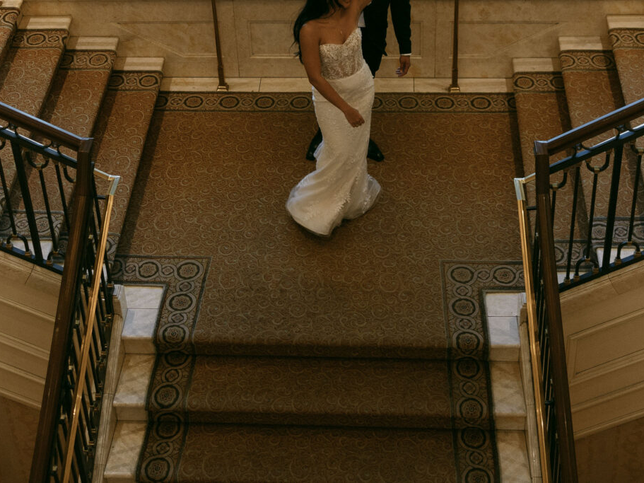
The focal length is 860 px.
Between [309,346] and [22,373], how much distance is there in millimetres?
1877

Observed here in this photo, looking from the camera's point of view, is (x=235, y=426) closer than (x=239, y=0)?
Yes

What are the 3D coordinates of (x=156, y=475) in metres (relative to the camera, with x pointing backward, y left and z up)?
(-4.57, 0.88, -1.24)

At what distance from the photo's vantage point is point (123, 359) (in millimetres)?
4905

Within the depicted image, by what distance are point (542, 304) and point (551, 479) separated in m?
0.84

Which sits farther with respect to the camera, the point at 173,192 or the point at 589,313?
the point at 173,192

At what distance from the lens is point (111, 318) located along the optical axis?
4812mm

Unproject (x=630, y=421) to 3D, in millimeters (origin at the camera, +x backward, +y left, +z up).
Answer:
(-5244, -1893, -1104)

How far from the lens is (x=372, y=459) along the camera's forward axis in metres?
4.61

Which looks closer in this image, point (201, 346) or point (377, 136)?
point (201, 346)

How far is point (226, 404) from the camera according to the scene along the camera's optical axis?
469cm

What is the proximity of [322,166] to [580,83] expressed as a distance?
2178 mm

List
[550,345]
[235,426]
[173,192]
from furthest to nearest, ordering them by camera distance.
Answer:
[173,192], [235,426], [550,345]

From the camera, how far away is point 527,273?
4261 mm

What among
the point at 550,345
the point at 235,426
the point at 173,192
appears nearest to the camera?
the point at 550,345

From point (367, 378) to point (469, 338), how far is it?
0.61m

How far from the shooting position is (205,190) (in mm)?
5775

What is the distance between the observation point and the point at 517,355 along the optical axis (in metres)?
4.77

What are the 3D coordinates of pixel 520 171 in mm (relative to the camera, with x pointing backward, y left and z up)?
(-5784, -1340, 472)

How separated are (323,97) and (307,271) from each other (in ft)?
3.42

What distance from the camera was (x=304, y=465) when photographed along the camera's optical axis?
15.1ft

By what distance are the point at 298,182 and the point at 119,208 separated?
1181 millimetres

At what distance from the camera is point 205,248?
539 centimetres
